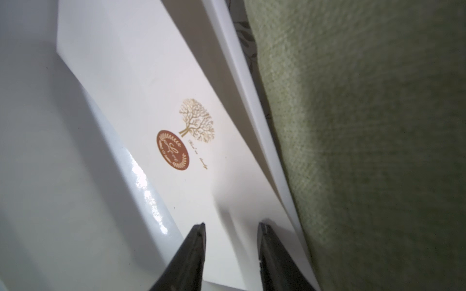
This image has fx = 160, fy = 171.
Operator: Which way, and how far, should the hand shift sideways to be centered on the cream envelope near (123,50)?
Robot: Left 2.5 in
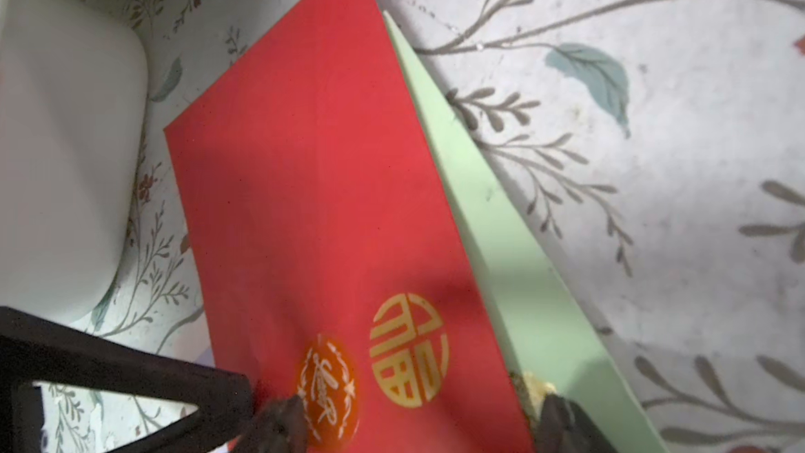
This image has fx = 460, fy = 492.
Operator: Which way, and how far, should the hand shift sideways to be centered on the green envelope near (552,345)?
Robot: Right 1.1 in
